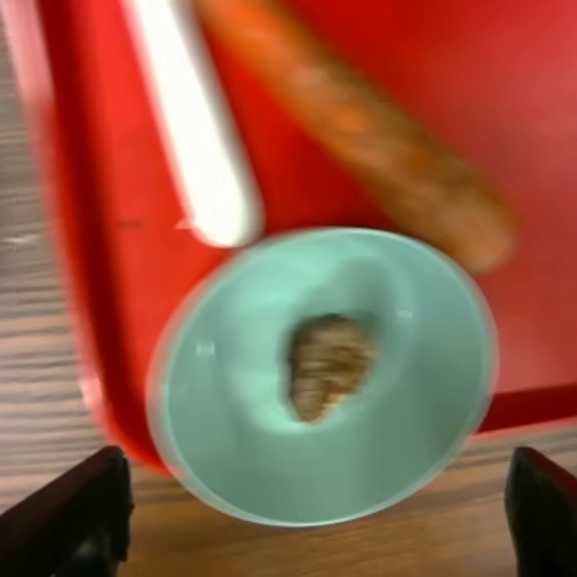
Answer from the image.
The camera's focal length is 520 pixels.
**In a left-to-right scan of the image, is the teal bowl @ [411, 393] met before or after the midpoint?**
after

**If this photo were printed as a transparency, would the teal bowl @ [411, 393] appear on the left or right when viewed face-down?**
left

